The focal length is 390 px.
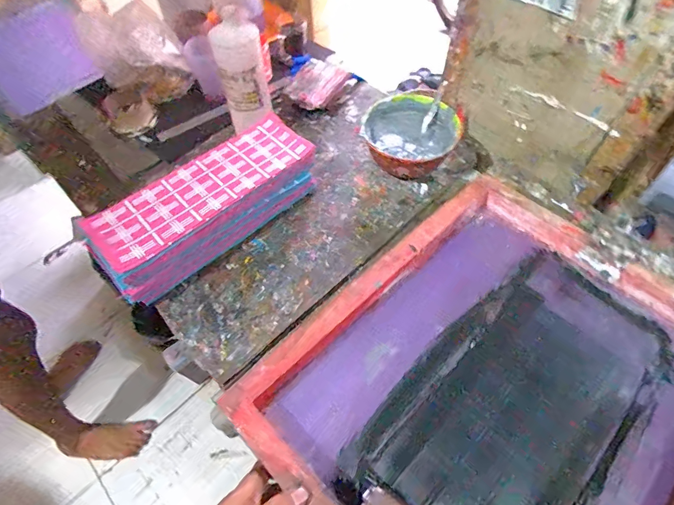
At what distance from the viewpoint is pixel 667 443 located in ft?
1.479

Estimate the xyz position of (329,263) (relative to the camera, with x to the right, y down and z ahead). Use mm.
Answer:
(-13, 18, 626)

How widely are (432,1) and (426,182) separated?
1.939 m

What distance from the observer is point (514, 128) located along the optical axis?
30.20 inches

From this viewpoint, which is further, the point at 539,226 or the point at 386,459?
the point at 539,226

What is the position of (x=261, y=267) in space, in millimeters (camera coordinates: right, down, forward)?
(-122, 24, 624)

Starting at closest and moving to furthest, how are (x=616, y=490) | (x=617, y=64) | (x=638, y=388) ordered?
(x=616, y=490) → (x=638, y=388) → (x=617, y=64)

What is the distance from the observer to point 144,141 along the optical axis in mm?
794

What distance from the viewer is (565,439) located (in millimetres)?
470

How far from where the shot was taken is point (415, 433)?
47.9cm

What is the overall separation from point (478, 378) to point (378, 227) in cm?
28.8

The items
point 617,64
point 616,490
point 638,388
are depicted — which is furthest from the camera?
point 617,64

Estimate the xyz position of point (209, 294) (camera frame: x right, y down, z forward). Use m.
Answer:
(-0.193, 0.063, 0.586)

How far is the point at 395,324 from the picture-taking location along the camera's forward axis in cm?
54.5

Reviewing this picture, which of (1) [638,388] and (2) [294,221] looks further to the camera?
(2) [294,221]

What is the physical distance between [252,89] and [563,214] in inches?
22.21

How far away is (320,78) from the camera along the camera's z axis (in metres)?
0.838

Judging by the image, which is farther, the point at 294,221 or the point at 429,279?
the point at 294,221

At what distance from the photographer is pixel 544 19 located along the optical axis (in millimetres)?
621

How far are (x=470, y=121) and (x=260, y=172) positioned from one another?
469 mm

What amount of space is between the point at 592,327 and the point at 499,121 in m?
0.432

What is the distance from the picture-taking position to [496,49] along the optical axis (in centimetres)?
69.9

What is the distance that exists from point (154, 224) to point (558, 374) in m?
0.599
